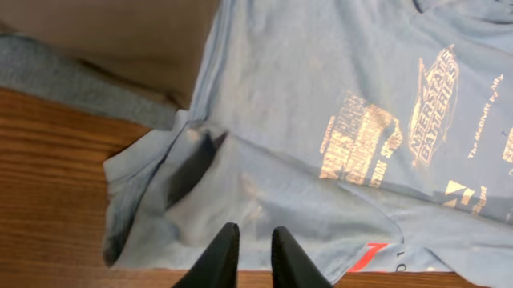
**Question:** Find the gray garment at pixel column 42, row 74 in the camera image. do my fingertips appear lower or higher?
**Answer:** In the camera image, the fingertips appear lower than the gray garment at pixel column 42, row 74.

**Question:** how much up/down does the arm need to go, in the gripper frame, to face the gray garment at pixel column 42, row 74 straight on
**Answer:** Move 0.044 metres up.

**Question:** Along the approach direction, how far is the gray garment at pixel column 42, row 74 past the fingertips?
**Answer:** The gray garment at pixel column 42, row 74 is 0.074 metres ahead.

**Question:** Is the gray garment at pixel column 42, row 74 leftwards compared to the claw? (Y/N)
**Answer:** Y

